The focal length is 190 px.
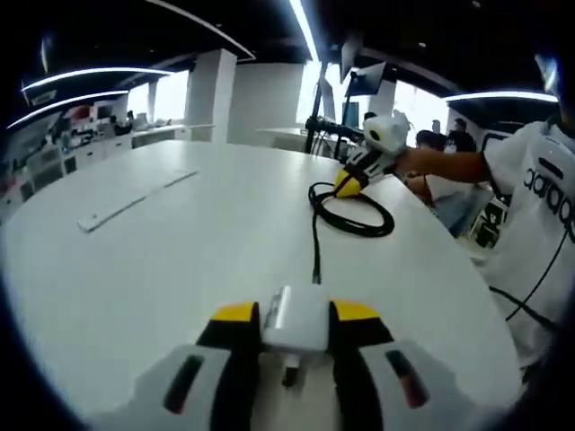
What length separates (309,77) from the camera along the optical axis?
12.318 ft

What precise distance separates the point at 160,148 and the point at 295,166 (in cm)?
63.8

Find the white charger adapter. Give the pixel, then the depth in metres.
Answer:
(295,325), 0.084 metres

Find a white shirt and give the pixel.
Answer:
(538,206)

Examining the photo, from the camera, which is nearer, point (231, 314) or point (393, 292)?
point (231, 314)

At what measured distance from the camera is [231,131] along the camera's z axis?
472.0 centimetres

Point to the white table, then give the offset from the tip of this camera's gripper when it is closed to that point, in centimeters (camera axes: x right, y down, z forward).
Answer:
(181, 259), offset (-10.6, -0.6, 3.6)

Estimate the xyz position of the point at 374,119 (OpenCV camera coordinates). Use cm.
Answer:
(14.9, -16.9, 28.6)

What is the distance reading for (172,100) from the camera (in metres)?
3.89

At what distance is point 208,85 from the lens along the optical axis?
10.481ft

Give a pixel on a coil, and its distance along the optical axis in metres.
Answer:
(352, 213), 0.307 metres

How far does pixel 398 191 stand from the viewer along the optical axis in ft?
1.58

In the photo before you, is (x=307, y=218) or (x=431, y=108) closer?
(x=307, y=218)

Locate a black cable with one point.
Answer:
[315,251]

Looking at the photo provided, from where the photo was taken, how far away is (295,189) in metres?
0.37

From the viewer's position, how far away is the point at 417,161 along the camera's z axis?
0.31 m

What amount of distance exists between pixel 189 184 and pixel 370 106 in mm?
4900

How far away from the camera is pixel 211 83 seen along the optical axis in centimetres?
316.9

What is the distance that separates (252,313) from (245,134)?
524.1 centimetres

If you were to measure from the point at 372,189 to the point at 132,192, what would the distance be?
0.54m

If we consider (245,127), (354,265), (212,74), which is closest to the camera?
(354,265)

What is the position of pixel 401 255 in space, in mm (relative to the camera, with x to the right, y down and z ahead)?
(143, 53, 213)
